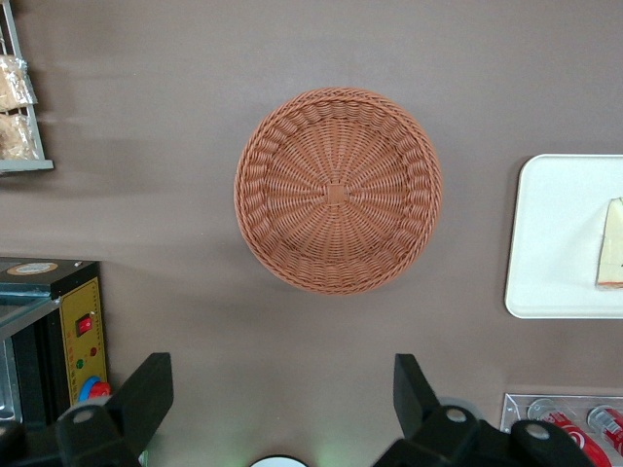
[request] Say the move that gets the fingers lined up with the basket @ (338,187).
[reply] 2.0 inches right; 2.4 inches up
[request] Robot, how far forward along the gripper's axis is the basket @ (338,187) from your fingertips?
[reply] 16.6 inches
